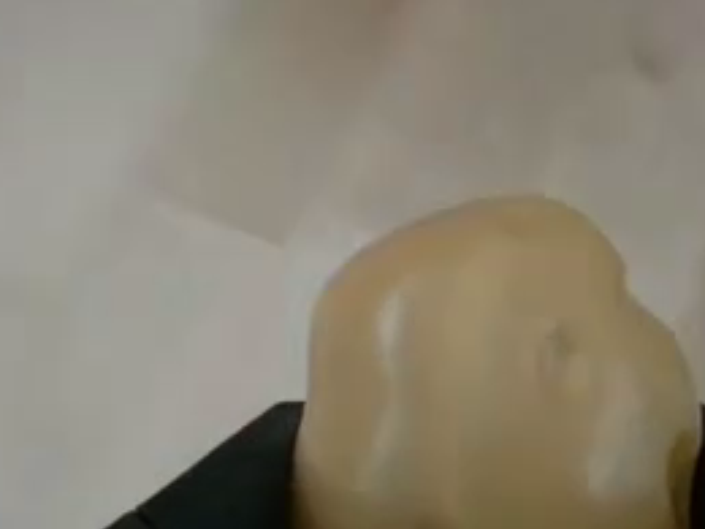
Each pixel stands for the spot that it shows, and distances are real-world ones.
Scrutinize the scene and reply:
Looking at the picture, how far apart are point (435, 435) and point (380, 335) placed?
0.035 feet

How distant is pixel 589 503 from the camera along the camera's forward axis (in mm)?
72

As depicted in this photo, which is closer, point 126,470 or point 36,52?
point 126,470

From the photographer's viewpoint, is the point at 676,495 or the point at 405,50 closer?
the point at 676,495

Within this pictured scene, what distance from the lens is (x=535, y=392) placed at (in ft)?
0.24

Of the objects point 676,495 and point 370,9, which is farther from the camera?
point 370,9

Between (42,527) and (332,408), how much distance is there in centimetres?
13.2

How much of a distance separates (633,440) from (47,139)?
7.09 inches

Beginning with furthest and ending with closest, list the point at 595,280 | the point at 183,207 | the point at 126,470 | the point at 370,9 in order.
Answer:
1. the point at 370,9
2. the point at 183,207
3. the point at 126,470
4. the point at 595,280

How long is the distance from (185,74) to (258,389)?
83mm

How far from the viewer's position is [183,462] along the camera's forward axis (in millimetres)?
194

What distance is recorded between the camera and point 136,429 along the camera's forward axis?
0.641 ft

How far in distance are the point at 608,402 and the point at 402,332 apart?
1.9 cm

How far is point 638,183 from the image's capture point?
0.22 m

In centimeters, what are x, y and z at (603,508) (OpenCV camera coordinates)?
(2.1, 2.1, 7.3)

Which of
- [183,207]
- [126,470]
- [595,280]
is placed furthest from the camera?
[183,207]

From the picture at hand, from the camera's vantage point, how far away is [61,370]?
19.9 cm

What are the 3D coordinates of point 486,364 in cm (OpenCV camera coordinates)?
(1.1, 0.9, 7.4)

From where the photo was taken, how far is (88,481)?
192mm

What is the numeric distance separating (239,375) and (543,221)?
0.416 feet

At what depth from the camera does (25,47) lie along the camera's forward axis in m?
0.23

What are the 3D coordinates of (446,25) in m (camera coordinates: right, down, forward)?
(0.025, -0.063, 0.234)

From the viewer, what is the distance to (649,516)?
0.07 meters
